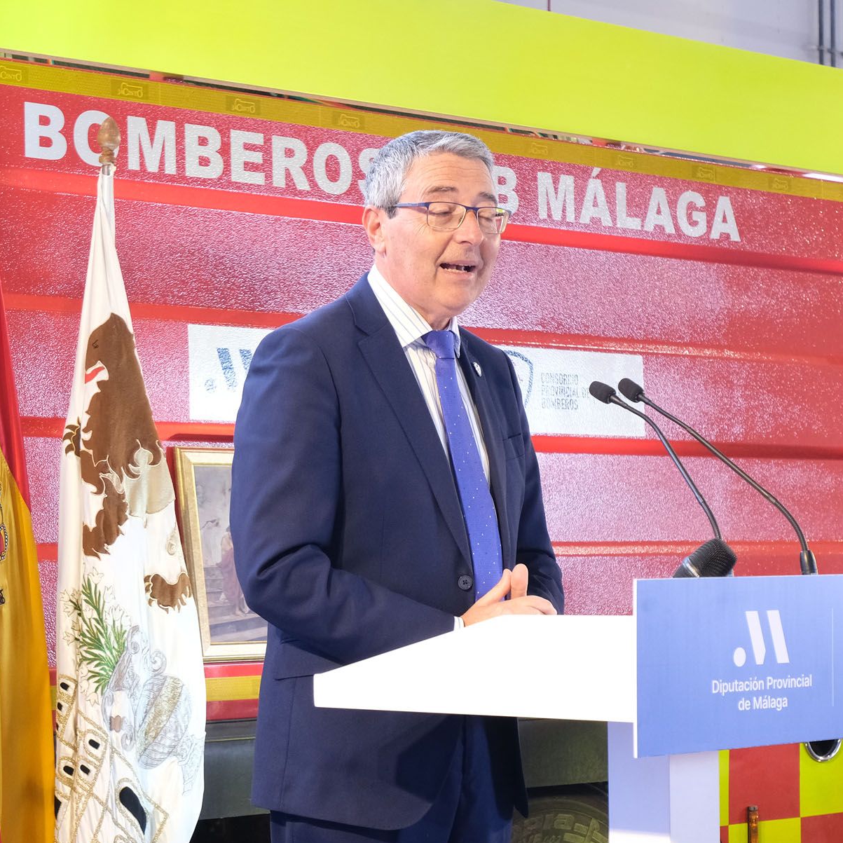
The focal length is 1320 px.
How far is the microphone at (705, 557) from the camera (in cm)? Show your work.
Edge pixels: (682, 561), (736, 560)
Actual span parallel to the image plane ≈ 6.5 cm
Apparent span = √((736 − 682)² + (561 − 560)²) = 54 px
Distance = focal length × actual span / apparent span = 1320 × 6.5 / 54 = 158.9 cm
